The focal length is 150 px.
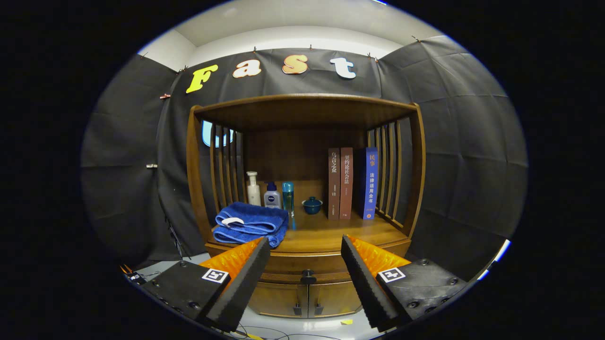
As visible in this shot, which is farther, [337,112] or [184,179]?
[184,179]

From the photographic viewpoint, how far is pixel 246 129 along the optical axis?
0.57 meters

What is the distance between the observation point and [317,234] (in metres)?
0.40

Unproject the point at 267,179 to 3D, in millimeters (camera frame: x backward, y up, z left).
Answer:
(-671, -15, 166)

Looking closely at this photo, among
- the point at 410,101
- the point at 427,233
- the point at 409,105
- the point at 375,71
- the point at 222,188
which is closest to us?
the point at 409,105

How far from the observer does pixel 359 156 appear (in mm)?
523

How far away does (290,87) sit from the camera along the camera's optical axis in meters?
0.98

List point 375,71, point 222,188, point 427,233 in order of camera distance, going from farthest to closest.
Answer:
point 375,71 → point 427,233 → point 222,188

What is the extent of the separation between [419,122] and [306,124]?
39.1 centimetres

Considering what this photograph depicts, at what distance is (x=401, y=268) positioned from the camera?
0.197 feet

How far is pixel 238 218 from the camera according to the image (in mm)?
352

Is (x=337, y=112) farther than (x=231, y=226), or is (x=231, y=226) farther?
(x=337, y=112)

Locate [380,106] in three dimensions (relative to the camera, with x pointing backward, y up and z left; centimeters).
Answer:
(-32.3, 20.2, -19.2)

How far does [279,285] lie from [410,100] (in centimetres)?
138.5

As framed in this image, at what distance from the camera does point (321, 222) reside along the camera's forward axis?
481 millimetres

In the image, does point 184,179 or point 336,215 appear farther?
point 184,179

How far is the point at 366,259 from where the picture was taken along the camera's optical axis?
88 mm

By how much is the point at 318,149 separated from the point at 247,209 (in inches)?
15.80

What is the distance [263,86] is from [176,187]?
3.667 feet

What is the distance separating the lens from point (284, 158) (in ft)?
2.16

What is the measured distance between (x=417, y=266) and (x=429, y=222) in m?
0.96

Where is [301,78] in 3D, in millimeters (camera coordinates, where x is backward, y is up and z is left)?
(-980, 876, 31)

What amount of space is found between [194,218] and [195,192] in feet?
3.09
